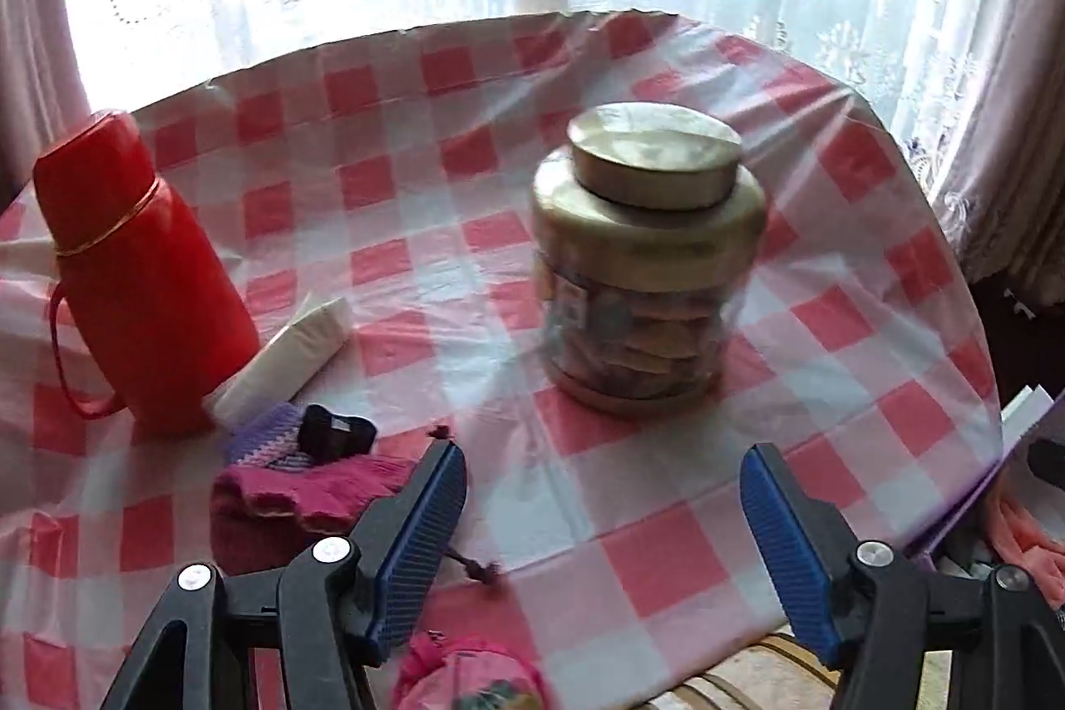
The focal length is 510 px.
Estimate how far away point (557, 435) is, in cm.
32.0
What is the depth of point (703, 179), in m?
0.244
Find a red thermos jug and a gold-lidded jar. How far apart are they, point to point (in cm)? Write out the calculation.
Red thermos jug: at (159, 311), depth: about 24.1 cm
Gold-lidded jar: at (648, 209), depth: about 25.1 cm
Offset in the image plane: about 31.3 cm
Depth offset = 25.1 - 24.1 = 1.0 cm
Straight-line distance = sqrt(offset in the image plane^2 + depth offset^2) = sqrt(31.3^2 + 1.0^2) = 31.3 cm
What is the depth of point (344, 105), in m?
0.477
